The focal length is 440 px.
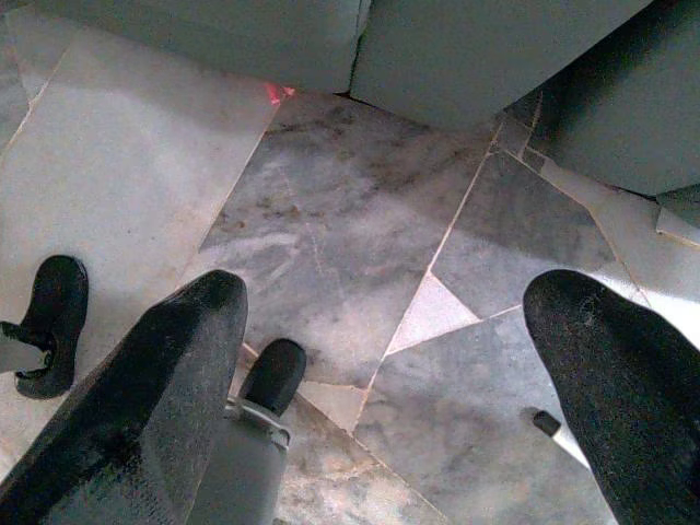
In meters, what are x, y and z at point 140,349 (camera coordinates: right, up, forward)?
(-0.031, -0.014, 0.065)

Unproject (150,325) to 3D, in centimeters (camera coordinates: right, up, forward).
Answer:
(-3.2, -1.1, 7.0)

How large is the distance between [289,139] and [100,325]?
0.38 metres

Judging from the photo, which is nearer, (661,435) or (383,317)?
(661,435)

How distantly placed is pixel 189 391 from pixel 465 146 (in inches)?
26.35

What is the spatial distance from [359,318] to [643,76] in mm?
437

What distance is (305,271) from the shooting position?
651 mm

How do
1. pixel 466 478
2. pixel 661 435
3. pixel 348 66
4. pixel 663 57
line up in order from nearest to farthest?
pixel 661 435, pixel 663 57, pixel 348 66, pixel 466 478

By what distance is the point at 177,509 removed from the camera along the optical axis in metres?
0.07

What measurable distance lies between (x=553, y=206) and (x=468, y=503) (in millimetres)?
459

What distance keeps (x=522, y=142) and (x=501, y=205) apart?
0.340ft

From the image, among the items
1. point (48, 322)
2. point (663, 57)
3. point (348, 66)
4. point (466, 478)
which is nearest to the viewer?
point (663, 57)

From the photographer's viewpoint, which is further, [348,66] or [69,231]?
[69,231]

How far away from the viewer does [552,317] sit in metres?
0.09

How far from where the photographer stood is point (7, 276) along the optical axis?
625 mm

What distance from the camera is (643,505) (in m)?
0.07

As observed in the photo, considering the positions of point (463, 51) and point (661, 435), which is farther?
point (463, 51)

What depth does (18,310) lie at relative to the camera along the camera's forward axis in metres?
0.62

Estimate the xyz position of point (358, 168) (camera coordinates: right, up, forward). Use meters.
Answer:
(0.012, 0.133, 0.666)

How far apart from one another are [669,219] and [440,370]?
0.43 m

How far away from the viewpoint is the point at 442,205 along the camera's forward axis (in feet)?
2.20

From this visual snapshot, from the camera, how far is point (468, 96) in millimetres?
466

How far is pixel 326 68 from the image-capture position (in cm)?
50.1
